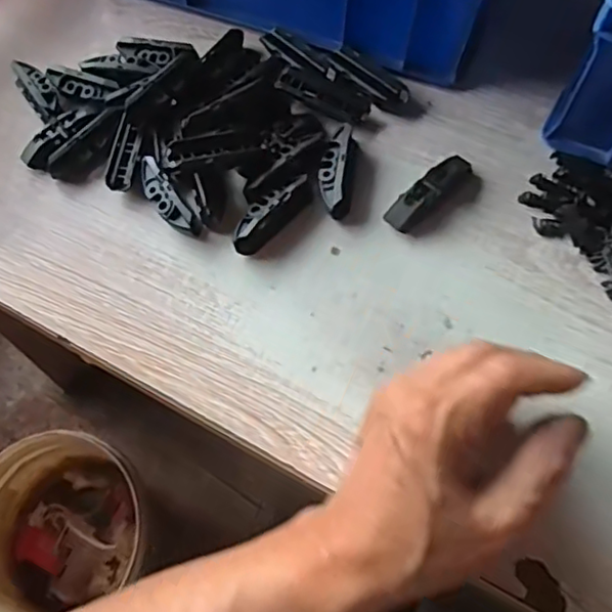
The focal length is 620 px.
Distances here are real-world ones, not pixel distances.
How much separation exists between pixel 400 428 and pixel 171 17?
0.409 meters

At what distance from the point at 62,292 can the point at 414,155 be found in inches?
10.62

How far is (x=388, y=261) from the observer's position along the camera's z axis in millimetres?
424

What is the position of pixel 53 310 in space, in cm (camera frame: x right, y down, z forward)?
(-17.2, 0.4, 40.1)

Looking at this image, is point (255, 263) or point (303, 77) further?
point (303, 77)

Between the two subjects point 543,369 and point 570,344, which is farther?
point 570,344

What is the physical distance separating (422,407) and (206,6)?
38.8 cm

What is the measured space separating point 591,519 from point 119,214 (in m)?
0.335

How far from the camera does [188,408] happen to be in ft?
1.252

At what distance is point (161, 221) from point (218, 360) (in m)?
0.109

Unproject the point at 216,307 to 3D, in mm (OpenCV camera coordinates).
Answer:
(-61, 1, 409)

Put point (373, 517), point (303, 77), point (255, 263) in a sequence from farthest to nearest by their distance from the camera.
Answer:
1. point (303, 77)
2. point (255, 263)
3. point (373, 517)

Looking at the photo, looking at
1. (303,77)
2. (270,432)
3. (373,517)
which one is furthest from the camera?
(303,77)

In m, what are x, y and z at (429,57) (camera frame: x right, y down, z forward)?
(0.088, -0.183, 0.459)

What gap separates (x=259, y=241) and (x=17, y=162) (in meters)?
0.206

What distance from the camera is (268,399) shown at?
1.272 ft

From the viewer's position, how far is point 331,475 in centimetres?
36.8

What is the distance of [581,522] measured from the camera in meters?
0.366

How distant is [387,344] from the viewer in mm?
402

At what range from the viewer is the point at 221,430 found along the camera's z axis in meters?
0.378

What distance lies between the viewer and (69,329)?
0.397 metres

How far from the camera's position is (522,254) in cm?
42.9
